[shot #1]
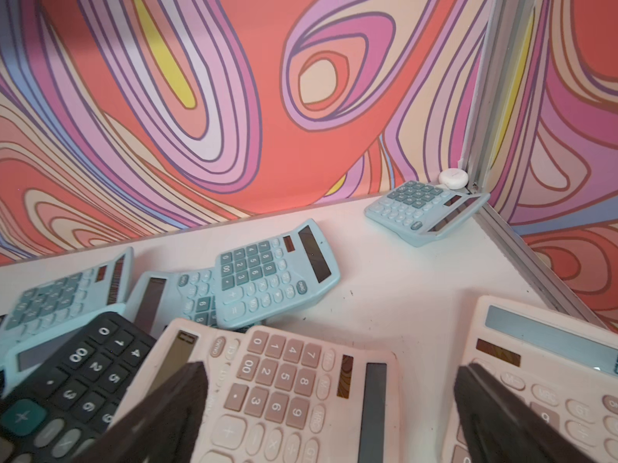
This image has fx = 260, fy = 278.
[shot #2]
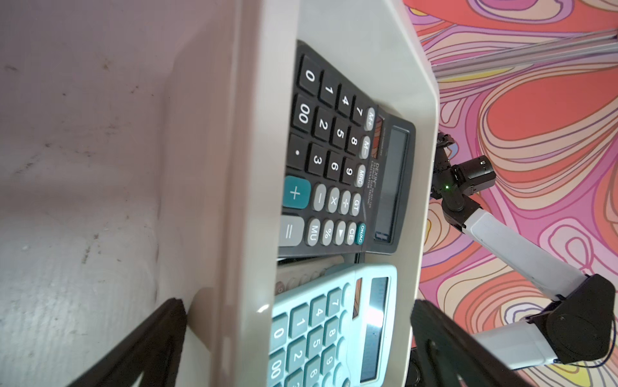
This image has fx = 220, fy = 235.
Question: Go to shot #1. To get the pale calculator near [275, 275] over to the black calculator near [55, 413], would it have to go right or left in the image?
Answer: Left

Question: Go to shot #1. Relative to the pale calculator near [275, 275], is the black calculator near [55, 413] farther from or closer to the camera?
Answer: Closer

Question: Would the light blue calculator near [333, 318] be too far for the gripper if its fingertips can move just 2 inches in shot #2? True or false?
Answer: True

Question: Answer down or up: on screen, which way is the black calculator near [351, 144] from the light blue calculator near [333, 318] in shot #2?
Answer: Up

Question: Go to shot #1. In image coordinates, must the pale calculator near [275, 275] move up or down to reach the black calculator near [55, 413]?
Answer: Down

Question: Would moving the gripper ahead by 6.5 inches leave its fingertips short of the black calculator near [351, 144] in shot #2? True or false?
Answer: False

